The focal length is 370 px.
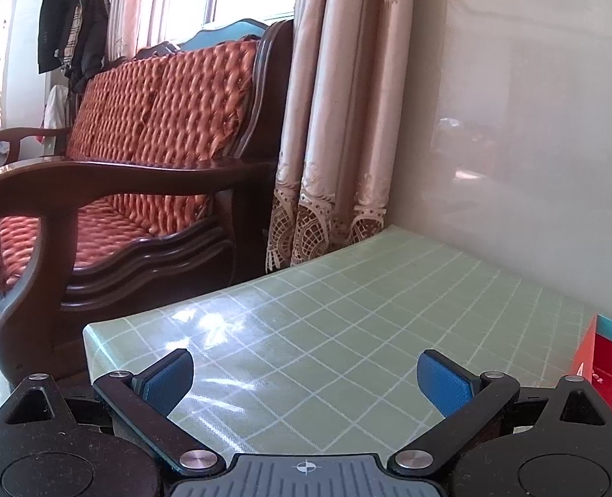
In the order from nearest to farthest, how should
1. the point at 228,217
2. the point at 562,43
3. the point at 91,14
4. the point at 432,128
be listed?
the point at 562,43
the point at 432,128
the point at 228,217
the point at 91,14

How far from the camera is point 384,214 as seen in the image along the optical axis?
0.656 metres

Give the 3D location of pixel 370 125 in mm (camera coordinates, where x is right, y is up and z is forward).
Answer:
(112, 213, 605)

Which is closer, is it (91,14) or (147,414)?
(147,414)

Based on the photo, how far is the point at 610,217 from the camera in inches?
16.40

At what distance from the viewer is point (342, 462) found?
0.193 feet

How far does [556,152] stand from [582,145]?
4.7cm

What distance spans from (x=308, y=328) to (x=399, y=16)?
52.9cm

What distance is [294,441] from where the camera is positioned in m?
0.200

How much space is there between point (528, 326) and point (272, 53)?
64.6cm

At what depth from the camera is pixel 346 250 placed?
497 mm

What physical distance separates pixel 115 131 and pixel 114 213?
0.333m

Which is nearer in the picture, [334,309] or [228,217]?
[334,309]

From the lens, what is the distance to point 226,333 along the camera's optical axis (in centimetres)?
29.3

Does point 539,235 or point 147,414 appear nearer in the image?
point 147,414

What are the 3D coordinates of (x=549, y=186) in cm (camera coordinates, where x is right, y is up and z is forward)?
(38.4, 10.2, 48.2)

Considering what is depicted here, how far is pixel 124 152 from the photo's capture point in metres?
1.033

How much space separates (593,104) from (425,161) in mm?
324

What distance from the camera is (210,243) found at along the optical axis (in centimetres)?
71.8

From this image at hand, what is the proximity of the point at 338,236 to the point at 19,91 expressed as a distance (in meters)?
2.611

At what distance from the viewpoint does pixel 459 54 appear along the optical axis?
53.6cm

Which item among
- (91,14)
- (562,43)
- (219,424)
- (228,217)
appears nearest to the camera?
(219,424)

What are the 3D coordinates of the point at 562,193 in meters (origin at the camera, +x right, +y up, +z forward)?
(0.400, 0.090, 0.469)
